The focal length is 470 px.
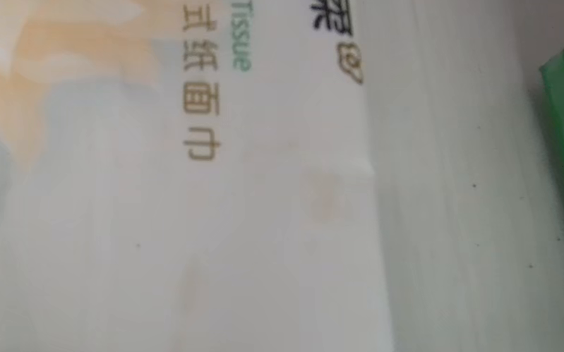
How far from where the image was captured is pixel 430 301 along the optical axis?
12.9 cm

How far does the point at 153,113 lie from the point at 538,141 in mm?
111

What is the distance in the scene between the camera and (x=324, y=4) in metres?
0.095

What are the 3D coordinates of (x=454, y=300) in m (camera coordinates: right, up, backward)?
(0.039, -0.029, -0.131)

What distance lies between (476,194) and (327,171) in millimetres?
71

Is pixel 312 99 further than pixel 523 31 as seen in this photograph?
No

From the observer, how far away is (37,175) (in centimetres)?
7.0

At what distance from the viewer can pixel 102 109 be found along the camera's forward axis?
0.077 m

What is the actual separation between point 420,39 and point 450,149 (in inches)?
1.27

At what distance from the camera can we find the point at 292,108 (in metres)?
0.086

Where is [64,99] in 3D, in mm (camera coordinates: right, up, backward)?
(-37, 13, -76)

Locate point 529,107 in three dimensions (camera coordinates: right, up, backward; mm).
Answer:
(61, 16, -154)

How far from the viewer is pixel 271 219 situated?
7.8 cm

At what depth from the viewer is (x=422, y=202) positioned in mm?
138

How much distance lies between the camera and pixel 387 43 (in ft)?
0.505

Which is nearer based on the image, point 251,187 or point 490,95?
point 251,187

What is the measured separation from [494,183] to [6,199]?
4.78 inches

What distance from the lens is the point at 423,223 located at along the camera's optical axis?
0.136 meters

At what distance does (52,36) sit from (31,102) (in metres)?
0.013

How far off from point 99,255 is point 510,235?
0.108m
